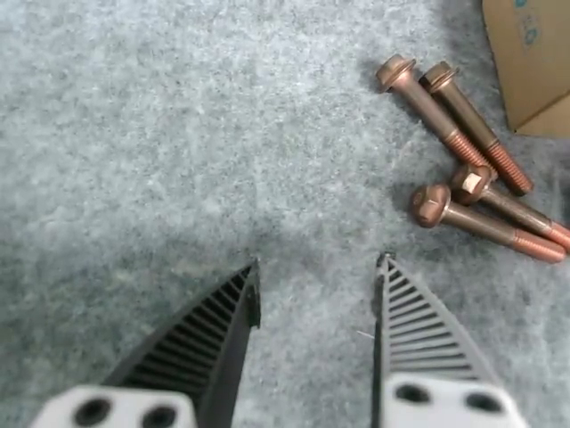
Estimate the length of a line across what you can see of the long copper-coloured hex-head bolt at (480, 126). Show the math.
Real span ~ 7.4 cm
Edges: (431, 68), (532, 188)
Span in the image = sqrt((532 - 431)**2 + (188 - 68)**2) = 157 px
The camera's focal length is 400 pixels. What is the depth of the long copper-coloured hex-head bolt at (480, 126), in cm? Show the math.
Distance from the camera = focal length * real span / span in the image = 400 * 7.4 / 157 = 18.9 cm
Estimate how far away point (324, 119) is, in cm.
18.8
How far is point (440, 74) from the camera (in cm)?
19.3
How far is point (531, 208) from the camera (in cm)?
18.4
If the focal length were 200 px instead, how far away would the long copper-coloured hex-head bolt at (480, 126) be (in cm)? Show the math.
Distance from the camera = focal length * real span / span in the image = 200 * 7.4 / 157 = 9.4 cm
